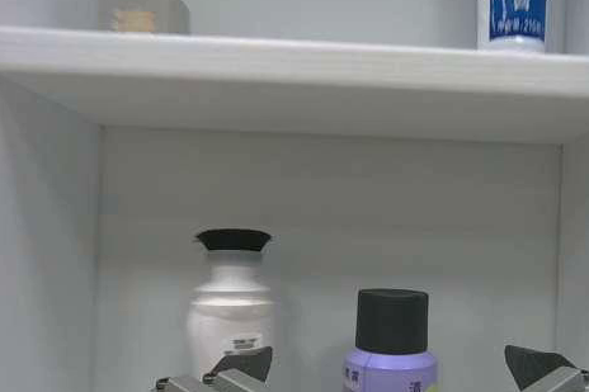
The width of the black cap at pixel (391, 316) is 3.1 centimeters.
